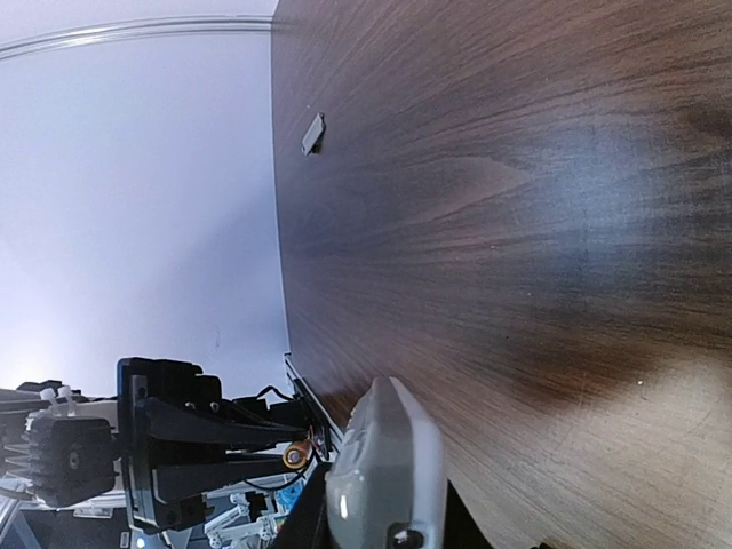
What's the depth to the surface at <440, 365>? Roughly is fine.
230 millimeters

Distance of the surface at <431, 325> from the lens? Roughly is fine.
237 millimeters

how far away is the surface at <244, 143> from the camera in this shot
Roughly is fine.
724 millimeters

